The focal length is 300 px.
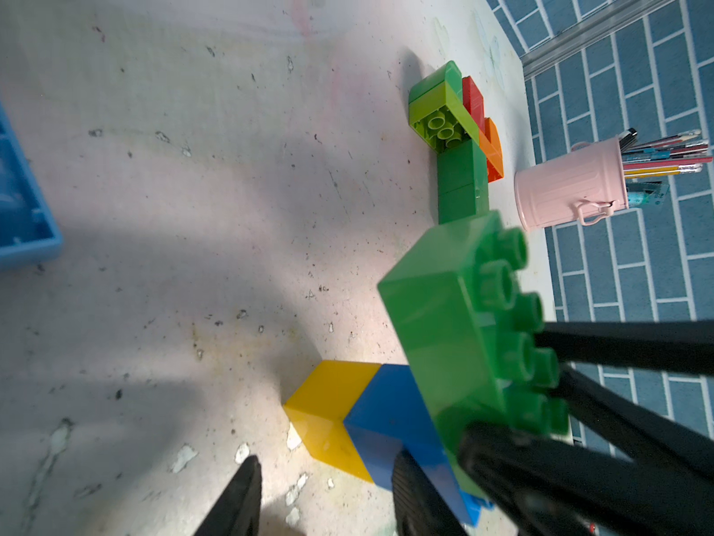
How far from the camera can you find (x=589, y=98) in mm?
659

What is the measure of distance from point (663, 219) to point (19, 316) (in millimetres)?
805

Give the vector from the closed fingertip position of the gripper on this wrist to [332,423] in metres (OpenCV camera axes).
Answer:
(0.000, 0.000, 0.021)

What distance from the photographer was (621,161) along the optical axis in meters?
0.416

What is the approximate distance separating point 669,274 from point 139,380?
2.544 ft

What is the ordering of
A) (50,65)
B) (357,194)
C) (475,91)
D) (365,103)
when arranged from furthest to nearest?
(475,91)
(365,103)
(357,194)
(50,65)

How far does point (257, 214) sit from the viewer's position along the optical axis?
13.6 cm

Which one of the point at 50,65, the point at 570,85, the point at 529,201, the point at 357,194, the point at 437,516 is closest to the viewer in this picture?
the point at 437,516

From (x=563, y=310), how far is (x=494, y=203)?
393 mm

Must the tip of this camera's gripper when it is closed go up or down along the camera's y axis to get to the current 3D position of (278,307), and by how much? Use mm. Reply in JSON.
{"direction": "up", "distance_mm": 39}

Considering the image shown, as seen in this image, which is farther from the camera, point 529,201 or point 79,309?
point 529,201

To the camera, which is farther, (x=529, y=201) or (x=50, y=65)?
(x=529, y=201)

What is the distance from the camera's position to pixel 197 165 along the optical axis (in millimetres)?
118

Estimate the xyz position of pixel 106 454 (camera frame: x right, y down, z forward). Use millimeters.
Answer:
(-77, 53, 81)

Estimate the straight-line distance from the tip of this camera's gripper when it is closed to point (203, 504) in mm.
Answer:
52

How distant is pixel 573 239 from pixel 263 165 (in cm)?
70.5

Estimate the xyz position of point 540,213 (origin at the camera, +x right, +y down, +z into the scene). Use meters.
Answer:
(0.270, -0.073, 0.482)

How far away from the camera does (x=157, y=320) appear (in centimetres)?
9.8

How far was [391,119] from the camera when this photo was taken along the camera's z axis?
239 mm

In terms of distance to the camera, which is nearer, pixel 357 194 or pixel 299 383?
pixel 299 383

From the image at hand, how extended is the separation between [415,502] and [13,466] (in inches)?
4.11

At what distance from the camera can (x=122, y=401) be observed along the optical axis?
8.7 cm

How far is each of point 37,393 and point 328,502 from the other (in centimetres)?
12.7

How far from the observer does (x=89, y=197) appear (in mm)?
89

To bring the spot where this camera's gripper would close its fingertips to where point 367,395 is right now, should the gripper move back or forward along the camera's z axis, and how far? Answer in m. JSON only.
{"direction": "forward", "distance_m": 0.024}

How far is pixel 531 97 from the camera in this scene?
72.0 centimetres

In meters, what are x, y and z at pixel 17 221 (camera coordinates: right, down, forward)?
(-0.085, -0.011, 0.068)
